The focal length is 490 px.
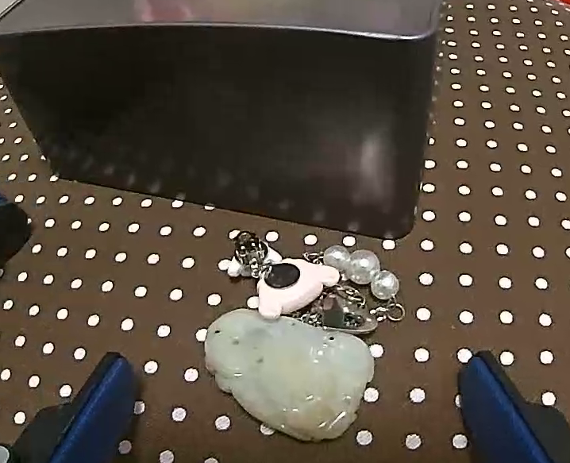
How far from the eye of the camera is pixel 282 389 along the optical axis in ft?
0.37

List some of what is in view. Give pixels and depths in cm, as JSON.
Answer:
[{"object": "pale jade pendant", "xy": [289, 373], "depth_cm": 11.5}, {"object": "box", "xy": [233, 111], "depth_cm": 12.5}, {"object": "pink charm", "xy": [293, 287], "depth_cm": 12.8}]

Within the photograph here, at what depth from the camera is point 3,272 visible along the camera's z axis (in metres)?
0.15

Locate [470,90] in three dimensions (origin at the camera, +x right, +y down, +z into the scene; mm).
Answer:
(77, -59, 189)

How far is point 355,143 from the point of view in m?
0.12

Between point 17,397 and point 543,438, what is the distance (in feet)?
0.44

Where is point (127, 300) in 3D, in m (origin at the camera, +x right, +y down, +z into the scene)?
(-0.048, 0.021, 0.142)

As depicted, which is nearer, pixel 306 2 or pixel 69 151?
pixel 306 2

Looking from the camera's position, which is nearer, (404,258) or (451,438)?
(451,438)

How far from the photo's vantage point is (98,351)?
0.432 ft

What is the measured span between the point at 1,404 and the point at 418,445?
118 millimetres

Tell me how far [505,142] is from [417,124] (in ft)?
0.24

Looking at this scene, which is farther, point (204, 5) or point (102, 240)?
point (102, 240)

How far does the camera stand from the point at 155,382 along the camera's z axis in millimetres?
125

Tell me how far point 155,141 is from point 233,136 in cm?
2.8

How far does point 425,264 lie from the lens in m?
0.14

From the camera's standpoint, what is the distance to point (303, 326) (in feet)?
0.40

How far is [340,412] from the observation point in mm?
109
